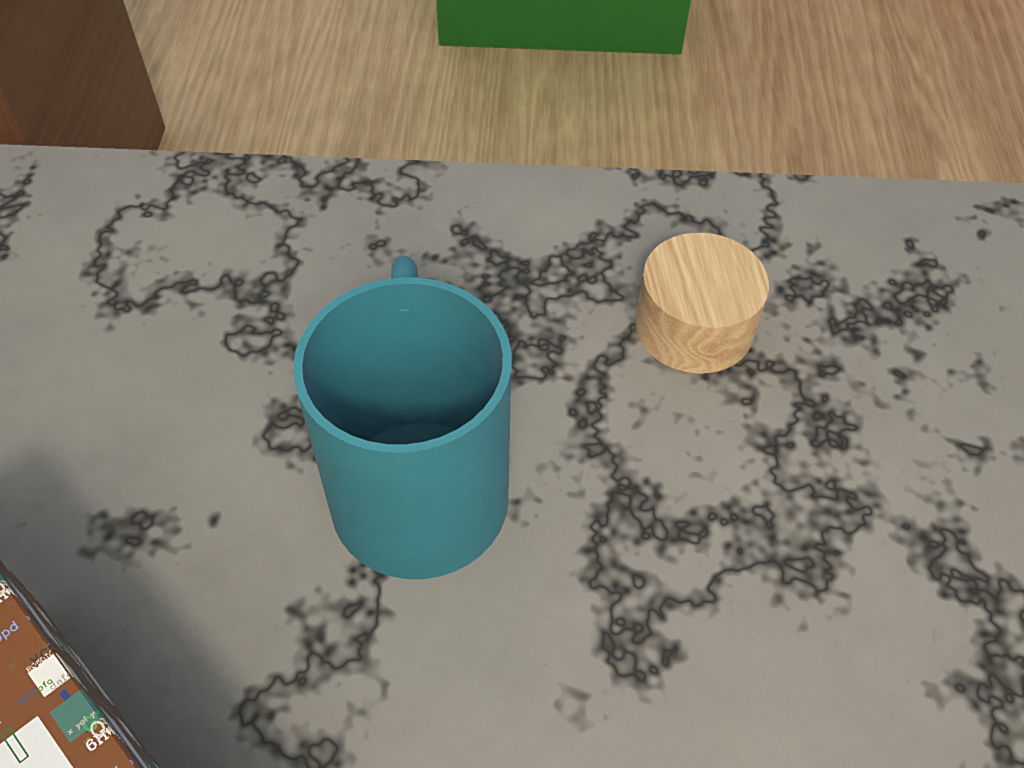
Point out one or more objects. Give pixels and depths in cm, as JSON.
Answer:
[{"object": "mug", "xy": [409, 392], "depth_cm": 43.0}]

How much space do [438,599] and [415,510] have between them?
58 mm

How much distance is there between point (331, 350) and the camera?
381 mm

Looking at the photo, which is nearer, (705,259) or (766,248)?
(705,259)

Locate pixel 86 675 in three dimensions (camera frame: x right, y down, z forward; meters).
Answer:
(-0.144, 0.099, 0.352)

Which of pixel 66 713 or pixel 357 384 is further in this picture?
pixel 357 384

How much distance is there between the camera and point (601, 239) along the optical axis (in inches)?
20.46

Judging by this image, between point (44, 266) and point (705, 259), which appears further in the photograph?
point (44, 266)

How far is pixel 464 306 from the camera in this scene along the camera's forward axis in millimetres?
375

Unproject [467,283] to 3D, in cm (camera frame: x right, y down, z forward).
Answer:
(-2.2, -4.9, 50.2)

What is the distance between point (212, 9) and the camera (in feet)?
5.846

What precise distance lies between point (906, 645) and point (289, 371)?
0.283 m

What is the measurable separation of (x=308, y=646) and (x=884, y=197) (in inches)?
14.36

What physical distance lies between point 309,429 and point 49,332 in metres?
0.195

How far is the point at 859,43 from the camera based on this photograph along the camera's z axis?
5.747ft

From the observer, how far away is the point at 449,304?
379 millimetres

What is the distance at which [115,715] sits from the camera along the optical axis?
0.343 meters

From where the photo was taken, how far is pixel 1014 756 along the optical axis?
0.376 meters
